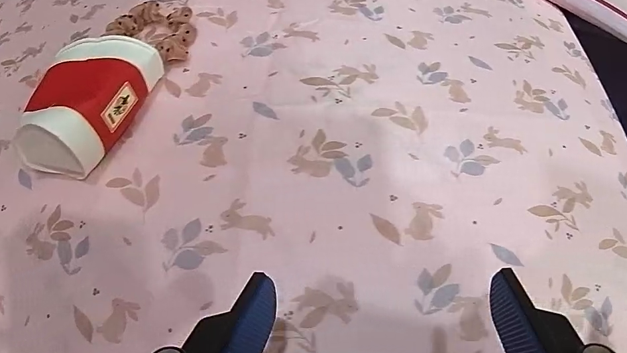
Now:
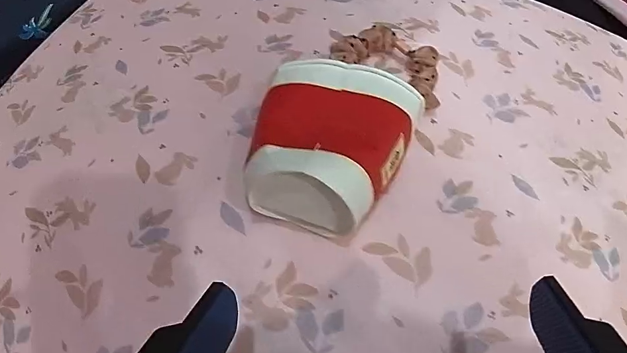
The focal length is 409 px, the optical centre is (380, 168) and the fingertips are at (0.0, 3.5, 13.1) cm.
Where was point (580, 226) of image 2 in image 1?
[324, 137]
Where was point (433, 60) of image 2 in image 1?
[186, 18]
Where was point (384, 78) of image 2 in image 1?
[122, 41]
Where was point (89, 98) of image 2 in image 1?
out of view
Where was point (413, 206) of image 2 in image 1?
[151, 143]
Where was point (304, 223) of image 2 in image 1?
[64, 171]
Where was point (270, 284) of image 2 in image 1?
[43, 223]
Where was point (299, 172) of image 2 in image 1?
[31, 125]
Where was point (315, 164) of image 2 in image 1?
[46, 118]
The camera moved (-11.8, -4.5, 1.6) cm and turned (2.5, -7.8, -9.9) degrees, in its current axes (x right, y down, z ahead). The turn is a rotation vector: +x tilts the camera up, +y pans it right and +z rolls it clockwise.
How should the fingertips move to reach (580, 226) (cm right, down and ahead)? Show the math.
Same point in image 1: (324, 137)
Lens distortion: too large to triangulate
Depth ~ 22.3 cm
Right of the camera ~ 12.0 cm
Down from the camera ~ 3.5 cm
Offset = (right, down, depth) - fingertips = (12.0, 3.5, 22.3) - (0.0, 3.5, 13.1) = (12.0, 0.0, 9.2) cm
Would closing now pinch that exact spot? no
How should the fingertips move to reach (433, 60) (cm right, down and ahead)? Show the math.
Same point in image 1: (186, 18)
Lens distortion: too large to triangulate
Depth ~ 25.9 cm
Right of the camera ~ 3.5 cm
Down from the camera ~ -7.0 cm
Offset = (right, down, depth) - fingertips = (3.5, -7.0, 25.9) - (0.0, 3.5, 13.1) = (3.5, -10.5, 12.8) cm
Would closing now pinch that exact spot? no
